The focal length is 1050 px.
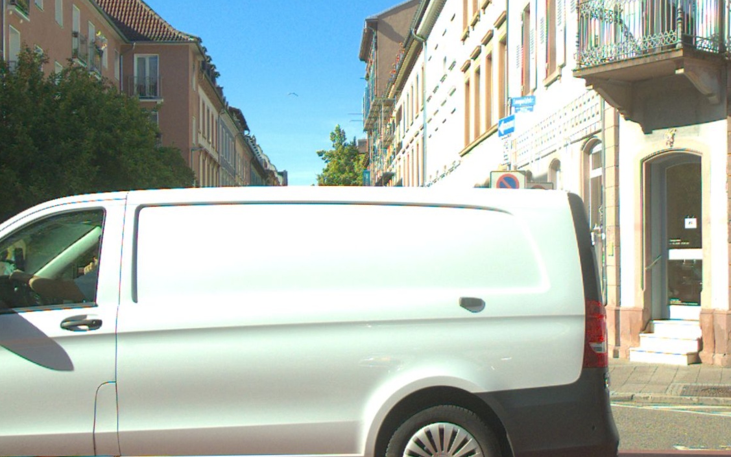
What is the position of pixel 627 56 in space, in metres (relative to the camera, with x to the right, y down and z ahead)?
(4.07, -2.55, 16.29)

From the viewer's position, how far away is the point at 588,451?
579 cm

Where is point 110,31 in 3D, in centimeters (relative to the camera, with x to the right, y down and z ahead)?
(-1227, -904, 5078)

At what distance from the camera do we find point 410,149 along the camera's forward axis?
5450cm

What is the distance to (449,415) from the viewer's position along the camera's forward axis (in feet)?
20.1

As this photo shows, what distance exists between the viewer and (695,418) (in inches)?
402

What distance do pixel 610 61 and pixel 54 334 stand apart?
11114mm

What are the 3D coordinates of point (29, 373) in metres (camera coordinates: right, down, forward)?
(-1.97, 0.81, 6.15)

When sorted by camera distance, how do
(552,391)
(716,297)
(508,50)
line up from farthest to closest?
1. (508,50)
2. (716,297)
3. (552,391)

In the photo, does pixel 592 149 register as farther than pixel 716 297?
Yes

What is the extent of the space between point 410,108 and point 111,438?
48.5 meters

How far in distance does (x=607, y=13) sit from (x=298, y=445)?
38.8ft

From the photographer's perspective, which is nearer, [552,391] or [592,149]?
[552,391]

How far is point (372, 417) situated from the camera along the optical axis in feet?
19.3

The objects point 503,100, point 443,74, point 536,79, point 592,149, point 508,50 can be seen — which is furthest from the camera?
point 443,74

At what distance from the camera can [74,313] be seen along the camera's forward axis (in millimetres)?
6136

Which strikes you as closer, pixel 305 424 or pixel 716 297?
pixel 305 424

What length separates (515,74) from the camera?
2531 cm

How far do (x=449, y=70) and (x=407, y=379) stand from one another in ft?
108

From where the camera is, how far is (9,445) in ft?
20.2

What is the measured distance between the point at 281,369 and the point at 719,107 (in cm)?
1102

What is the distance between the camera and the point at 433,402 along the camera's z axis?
5866 mm

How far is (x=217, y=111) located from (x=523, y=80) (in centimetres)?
4834
